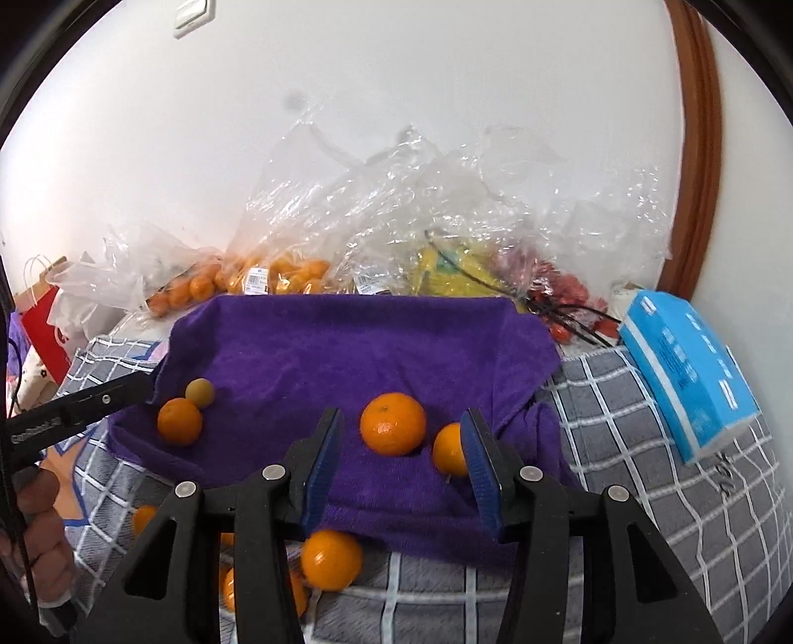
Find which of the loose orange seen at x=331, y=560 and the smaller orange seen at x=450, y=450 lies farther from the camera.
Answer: The smaller orange
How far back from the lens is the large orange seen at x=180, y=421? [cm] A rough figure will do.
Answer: 18 centimetres
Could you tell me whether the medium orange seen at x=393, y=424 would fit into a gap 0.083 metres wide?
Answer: Yes
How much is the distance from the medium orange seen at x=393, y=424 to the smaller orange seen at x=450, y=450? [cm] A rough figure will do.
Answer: 4 centimetres
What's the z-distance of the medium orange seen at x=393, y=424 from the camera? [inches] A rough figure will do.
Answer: 7 inches
